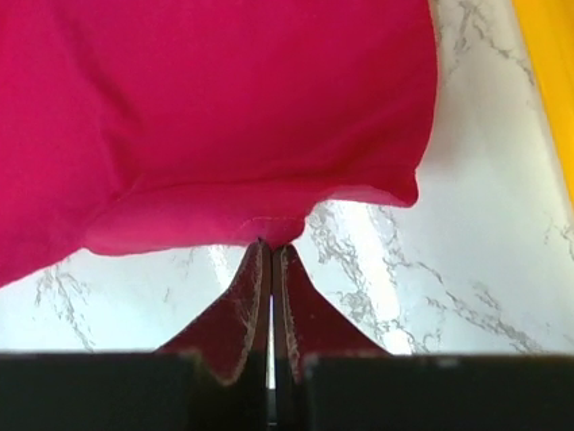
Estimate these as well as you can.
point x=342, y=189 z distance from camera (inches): 11.5
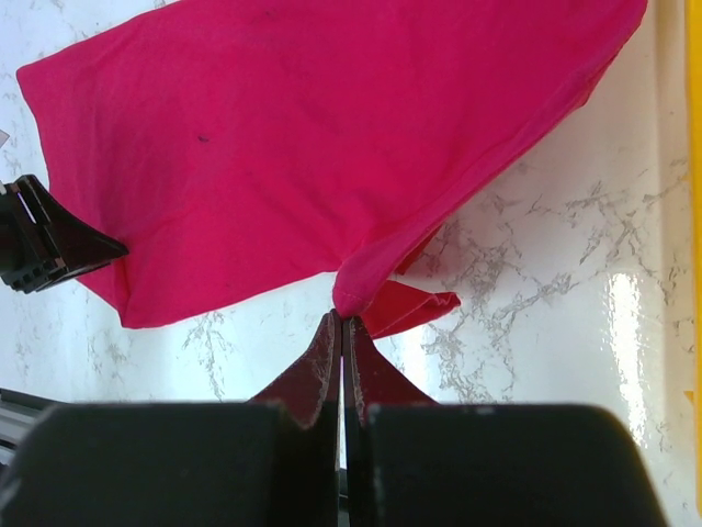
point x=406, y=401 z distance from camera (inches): 3.1
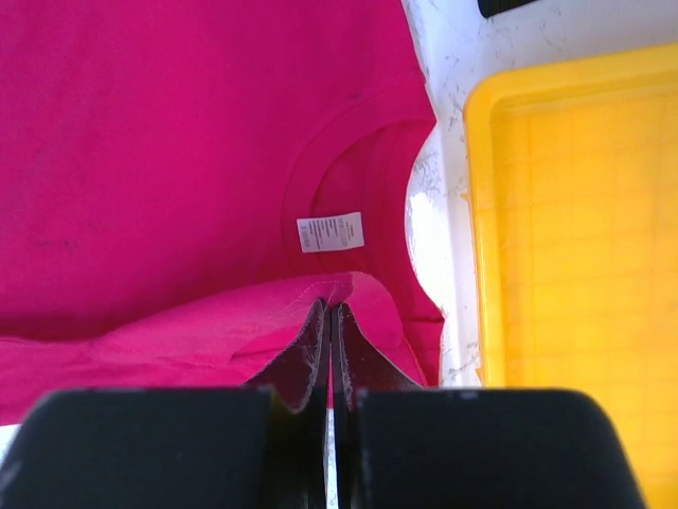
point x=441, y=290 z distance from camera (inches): 11.4
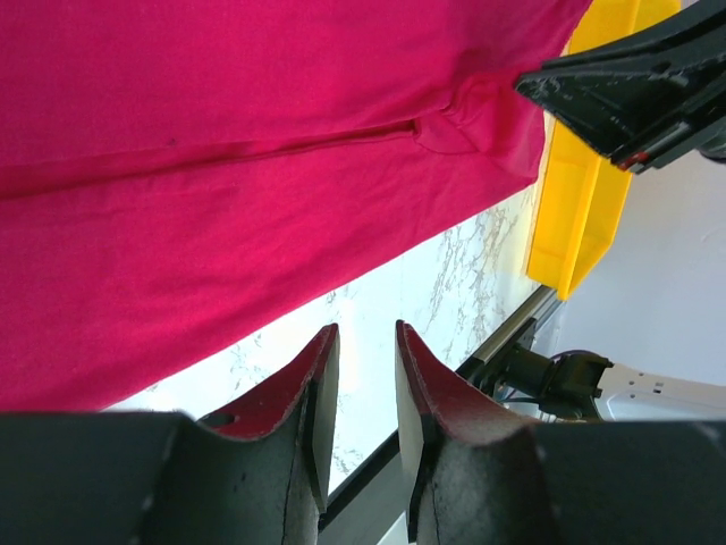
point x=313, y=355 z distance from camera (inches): 4.3
